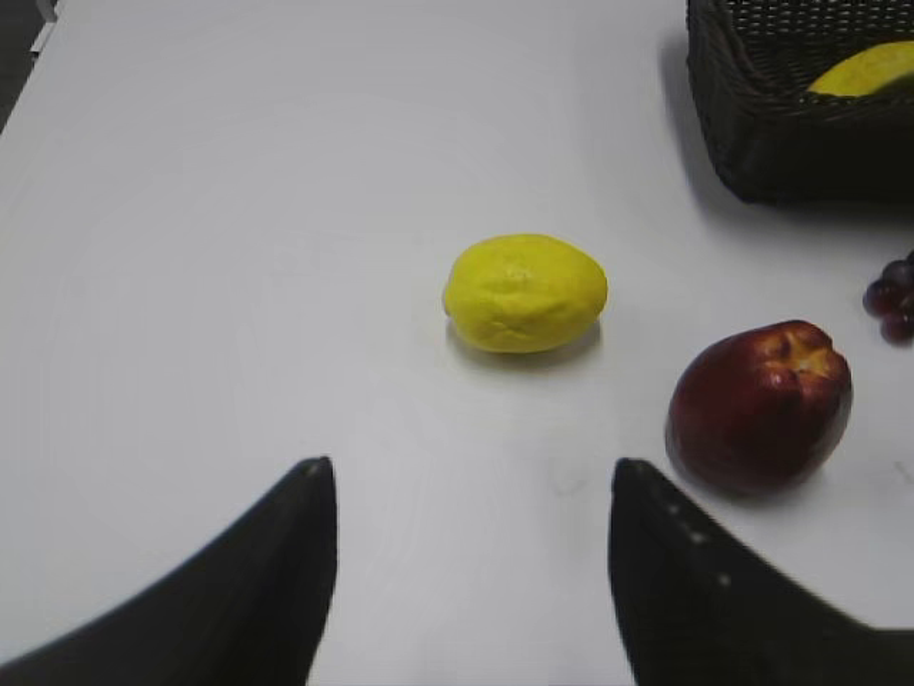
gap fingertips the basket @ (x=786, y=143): 0.329 metres
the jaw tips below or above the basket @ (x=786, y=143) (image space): below
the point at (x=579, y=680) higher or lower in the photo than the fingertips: lower
